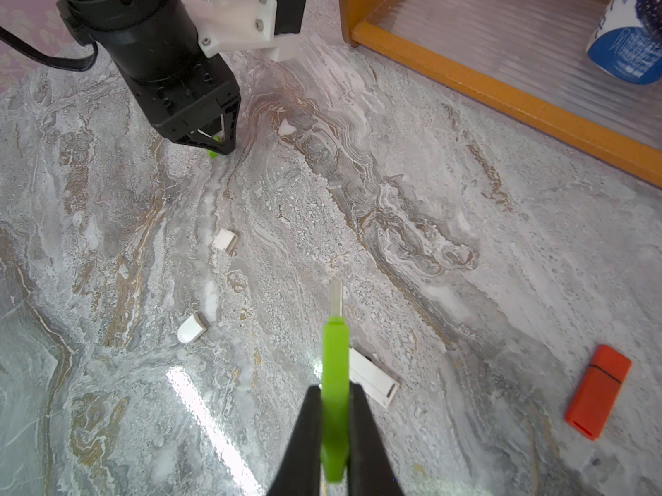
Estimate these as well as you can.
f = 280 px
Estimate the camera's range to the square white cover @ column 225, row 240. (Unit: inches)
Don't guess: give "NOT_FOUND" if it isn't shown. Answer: 9.9
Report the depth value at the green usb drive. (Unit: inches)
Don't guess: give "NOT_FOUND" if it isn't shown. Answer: 3.2
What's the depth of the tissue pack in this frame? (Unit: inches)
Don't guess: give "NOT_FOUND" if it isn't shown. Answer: NOT_FOUND
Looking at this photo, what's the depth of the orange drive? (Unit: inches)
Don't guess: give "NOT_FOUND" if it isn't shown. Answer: 6.9
